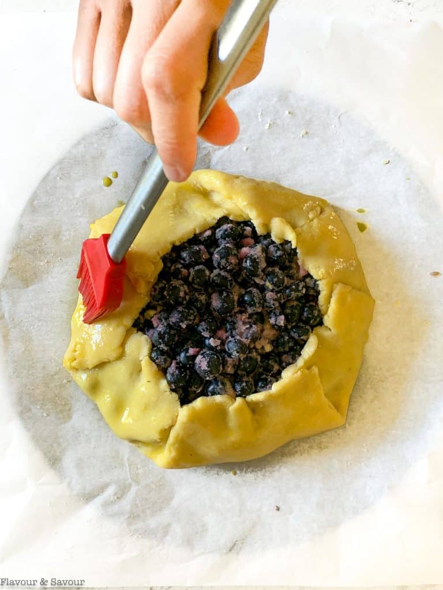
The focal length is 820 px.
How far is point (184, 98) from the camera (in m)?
0.34
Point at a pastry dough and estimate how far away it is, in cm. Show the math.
Location: (224, 415)
Opposite edges: (124, 437), (337, 217)
Size in pixels = √((337 - 124)² + (437 - 217)²) = 306 px
True size ≈ 16.8 cm
Distance from the camera = focal length · true size / size in pixels = 820 · 16.8 / 306 = 45.0 cm
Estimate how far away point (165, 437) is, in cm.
44.7
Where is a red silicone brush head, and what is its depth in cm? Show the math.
Location: (99, 279)
Opposite edges: (99, 237), (100, 316)
Size in pixels = √((100 - 99)² + (316 - 237)²) = 79 px
True size ≈ 4.2 cm
Distance from the camera = focal length · true size / size in pixels = 820 · 4.2 / 79 = 43.6 cm
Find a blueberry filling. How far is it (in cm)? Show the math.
Location: (229, 313)
Opposite edges: (167, 382), (289, 242)
Size in pixels = √((289 - 167)² + (382 - 242)²) = 186 px
True size ≈ 10.0 cm
Distance from the camera = focal length · true size / size in pixels = 820 · 10.0 / 186 = 44.1 cm
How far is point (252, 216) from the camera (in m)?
0.45
